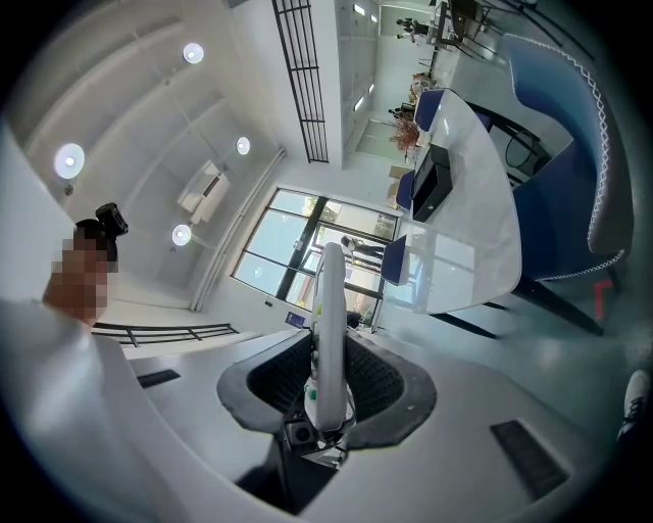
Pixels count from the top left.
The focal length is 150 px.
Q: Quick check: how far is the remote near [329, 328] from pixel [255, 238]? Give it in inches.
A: The distance is about 198.4 in.
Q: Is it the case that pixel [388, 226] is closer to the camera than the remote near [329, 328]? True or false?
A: false
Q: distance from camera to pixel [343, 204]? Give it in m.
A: 4.655 m.
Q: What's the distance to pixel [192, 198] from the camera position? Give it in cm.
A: Approximately 295.7 cm.
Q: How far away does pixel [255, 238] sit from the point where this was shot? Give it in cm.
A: Roughly 453.2 cm from the viewpoint.
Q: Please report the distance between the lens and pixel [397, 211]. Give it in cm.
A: It's about 416.7 cm away.
